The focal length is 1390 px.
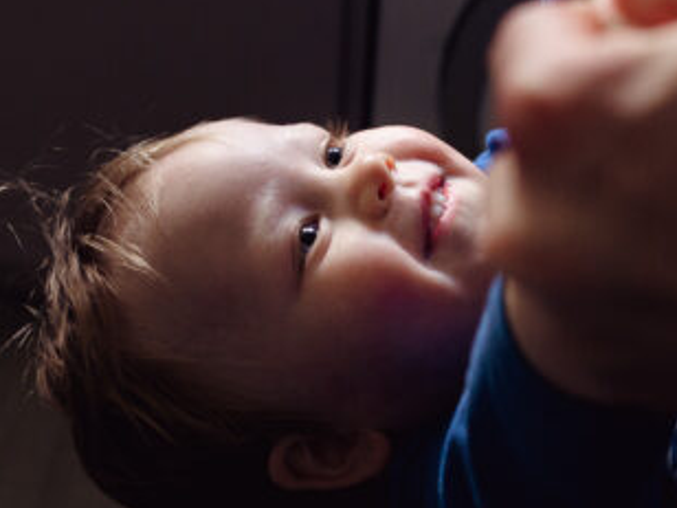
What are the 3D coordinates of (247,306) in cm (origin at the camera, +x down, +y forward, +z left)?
(3, 69, 5)

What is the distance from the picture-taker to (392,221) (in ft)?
2.24

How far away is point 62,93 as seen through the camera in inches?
53.7

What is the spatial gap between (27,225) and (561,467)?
115cm

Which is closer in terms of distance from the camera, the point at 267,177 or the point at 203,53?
the point at 267,177

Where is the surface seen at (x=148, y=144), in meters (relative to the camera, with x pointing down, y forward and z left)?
(-0.06, 0.82, 0.11)

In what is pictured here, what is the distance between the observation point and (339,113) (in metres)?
1.37

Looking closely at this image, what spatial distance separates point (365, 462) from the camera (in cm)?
70

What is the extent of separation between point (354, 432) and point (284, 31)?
0.66 meters

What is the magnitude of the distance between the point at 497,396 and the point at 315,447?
12.4 inches

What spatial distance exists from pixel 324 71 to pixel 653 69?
3.46ft

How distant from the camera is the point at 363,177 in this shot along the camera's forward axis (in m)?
0.69

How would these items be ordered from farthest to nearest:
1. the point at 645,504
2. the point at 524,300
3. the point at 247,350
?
the point at 247,350 > the point at 645,504 > the point at 524,300

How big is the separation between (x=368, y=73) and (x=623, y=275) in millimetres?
1101

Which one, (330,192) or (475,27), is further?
(475,27)

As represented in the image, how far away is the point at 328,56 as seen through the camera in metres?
1.31

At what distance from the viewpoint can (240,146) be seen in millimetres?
729

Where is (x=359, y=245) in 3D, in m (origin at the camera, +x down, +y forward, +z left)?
(0.00, 0.67, -0.01)

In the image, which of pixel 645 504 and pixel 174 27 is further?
pixel 174 27

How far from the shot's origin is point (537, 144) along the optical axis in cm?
29

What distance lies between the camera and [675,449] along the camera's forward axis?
0.62 m

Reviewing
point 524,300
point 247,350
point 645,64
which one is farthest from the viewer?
point 247,350

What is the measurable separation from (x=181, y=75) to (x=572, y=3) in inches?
40.8
